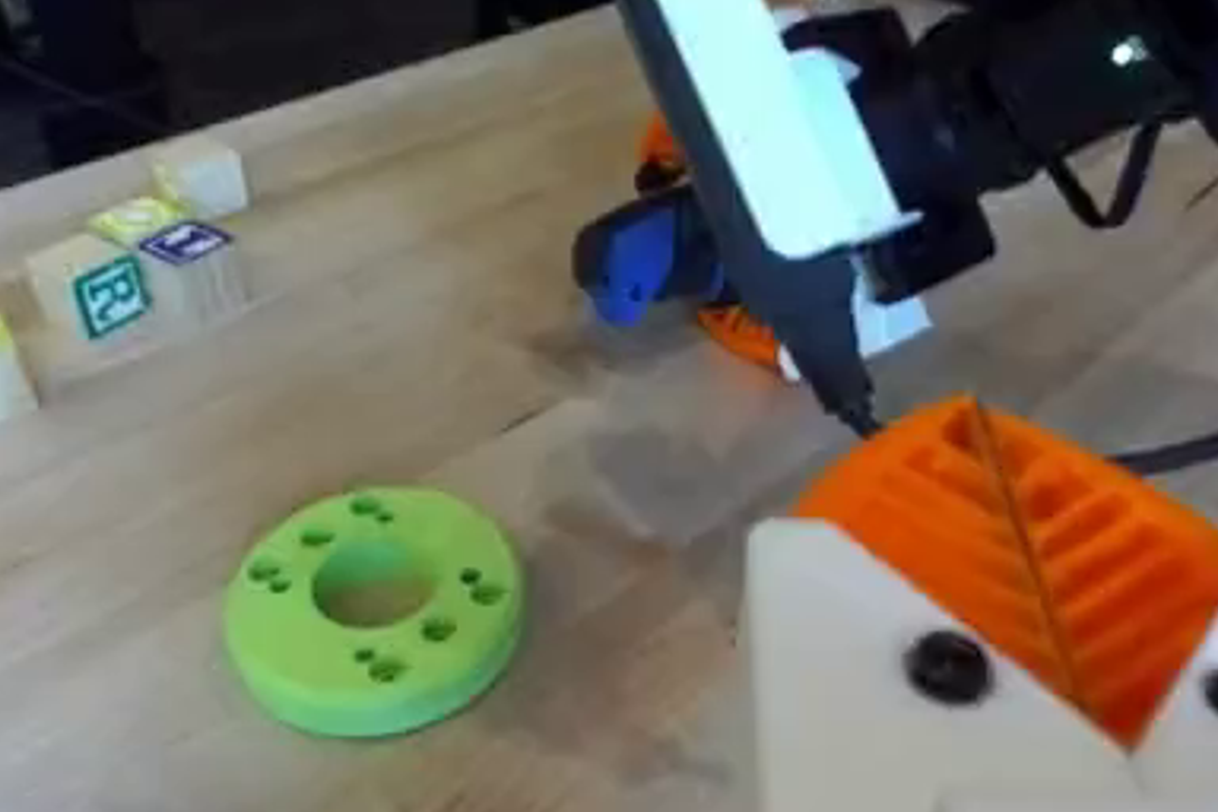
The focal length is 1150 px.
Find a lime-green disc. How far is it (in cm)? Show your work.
Pixel: (375, 585)
Opposite edges: (226, 612), (521, 612)
Size in pixels = 521 − 226 = 295 px
Actual size ≈ 8.9 cm
Distance from the camera = focal length × actual size / size in pixels = 1150 × 8.9 / 295 = 34.7 cm
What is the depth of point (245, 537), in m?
0.40
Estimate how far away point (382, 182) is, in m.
0.61
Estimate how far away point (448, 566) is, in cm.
36.8
